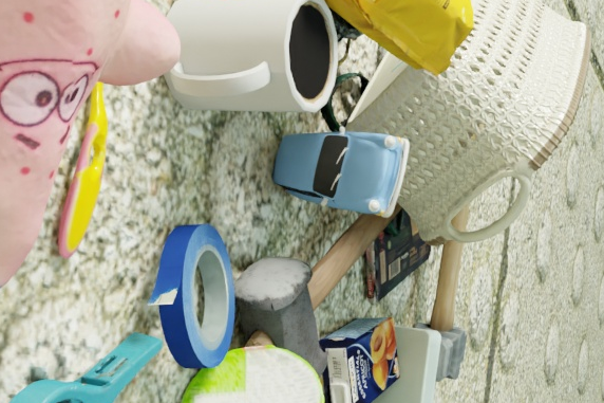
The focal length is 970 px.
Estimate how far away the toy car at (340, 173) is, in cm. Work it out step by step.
Edge pixels: (275, 156), (403, 180)
Real span ≈ 9.6 cm
Apparent span = sqrt((403 - 275)^2 + (180 - 156)^2) = 130 px
Distance from the camera = focal length * real span / apparent span = 970 * 9.6 / 130 = 71.6 cm
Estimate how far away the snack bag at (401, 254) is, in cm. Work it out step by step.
Edge pixels: (367, 297), (430, 245)
Real span ≈ 8.4 cm
Apparent span = sqrt((430 - 367)^2 + (297 - 245)^2) = 82 px
Distance from the camera = focal length * real span / apparent span = 970 * 8.4 / 82 = 99.4 cm
